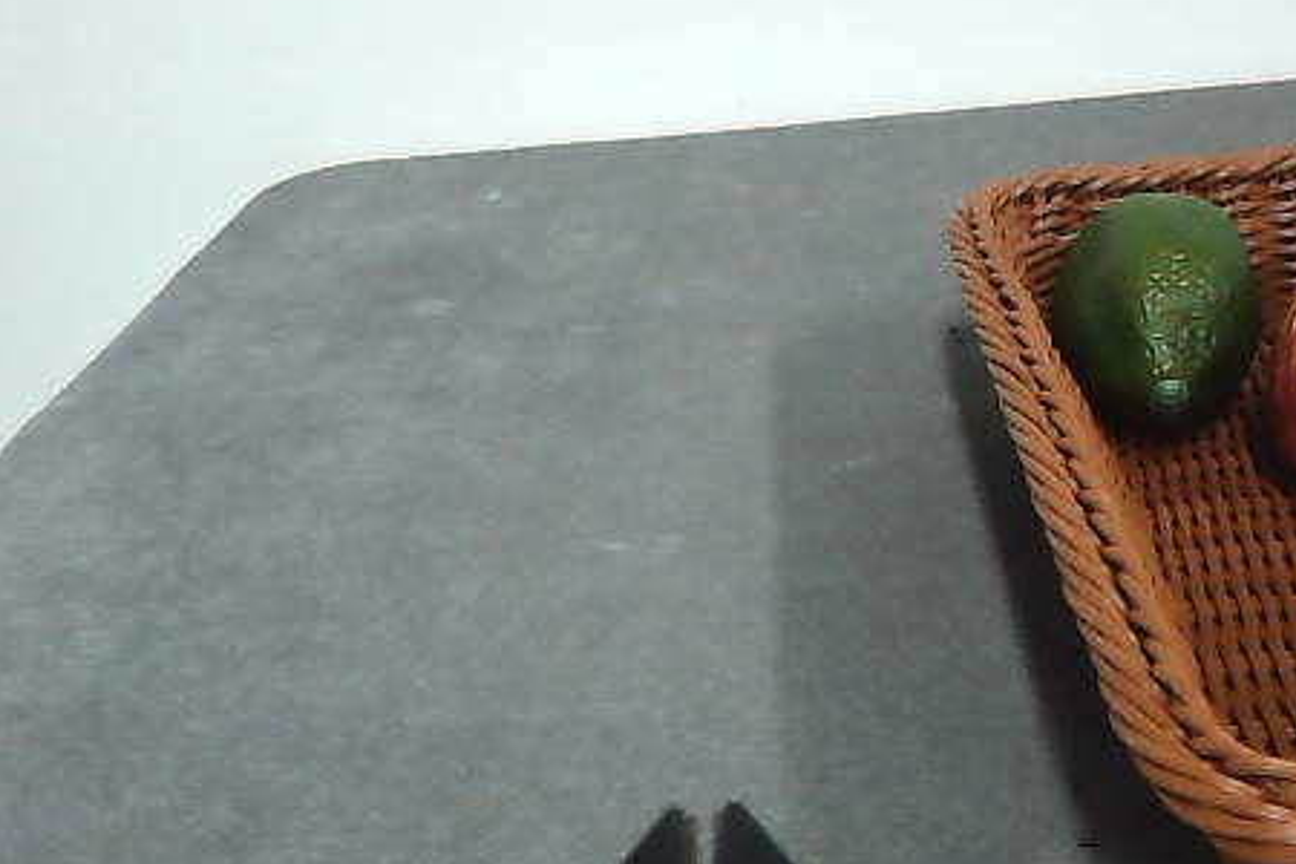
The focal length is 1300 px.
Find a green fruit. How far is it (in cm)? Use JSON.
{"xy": [1156, 315], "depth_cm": 34.7}
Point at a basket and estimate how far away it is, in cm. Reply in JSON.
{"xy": [1219, 586], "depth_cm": 31.5}
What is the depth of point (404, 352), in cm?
50.2
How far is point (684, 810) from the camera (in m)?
0.285
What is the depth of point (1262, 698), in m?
0.283
